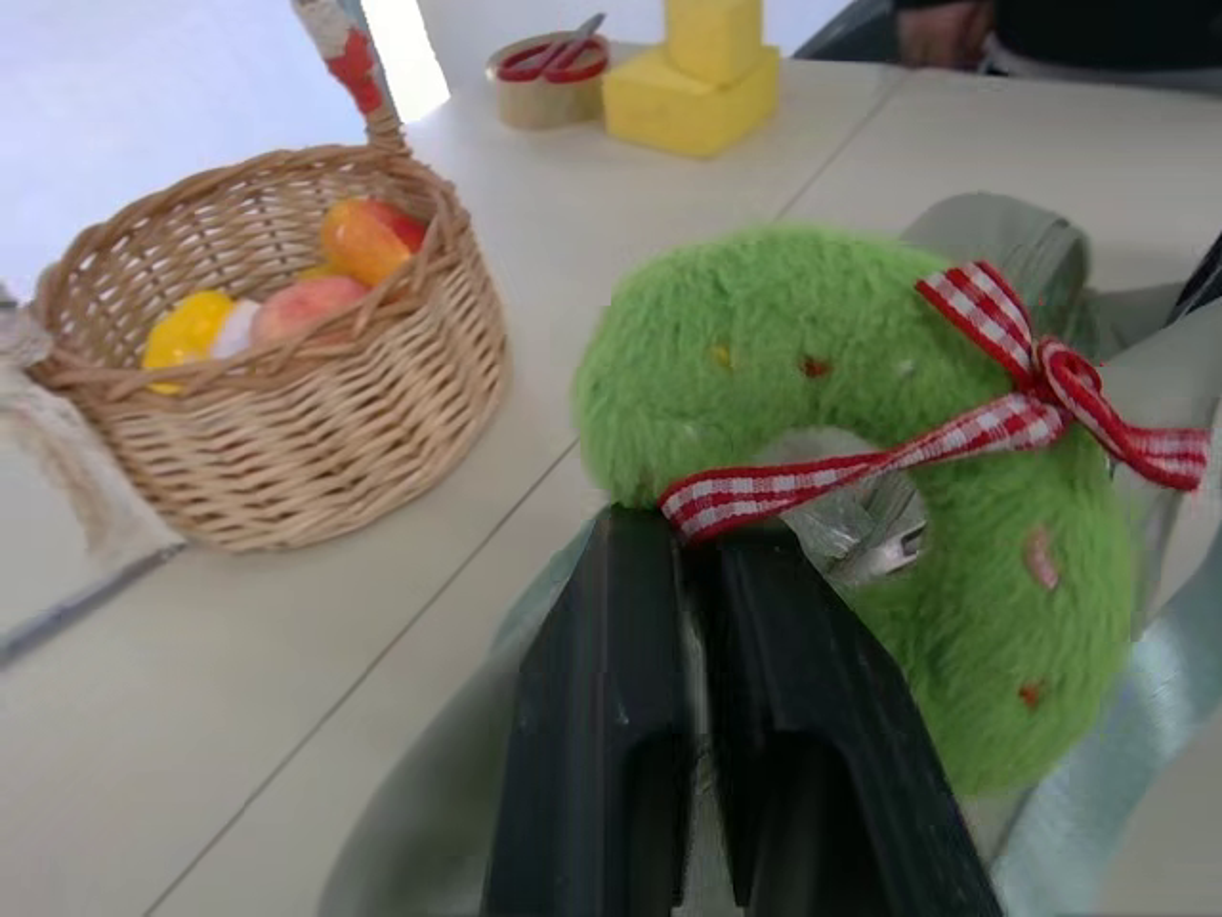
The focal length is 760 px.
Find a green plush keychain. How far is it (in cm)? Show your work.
Pixel: (757, 335)
Edges: (664, 258), (1125, 650)
Size in the image = sqrt((1125 - 664)**2 + (650 - 258)**2) = 605 px
Physical size ~ 6.6 cm
Distance from the camera = focal length * physical size / size in the image = 760 * 6.6 / 605 = 8.3 cm
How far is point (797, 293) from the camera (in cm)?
8.5
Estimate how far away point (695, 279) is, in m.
0.09
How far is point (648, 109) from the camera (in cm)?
55.6
